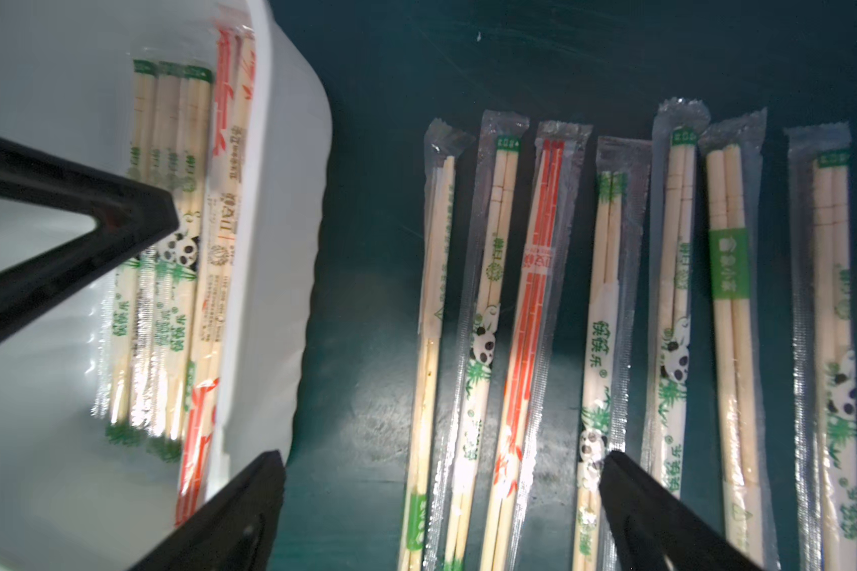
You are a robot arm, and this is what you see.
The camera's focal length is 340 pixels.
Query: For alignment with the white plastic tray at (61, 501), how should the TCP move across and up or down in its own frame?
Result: left by 18.6 cm and down by 7.6 cm
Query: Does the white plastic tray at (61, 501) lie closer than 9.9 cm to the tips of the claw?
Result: no
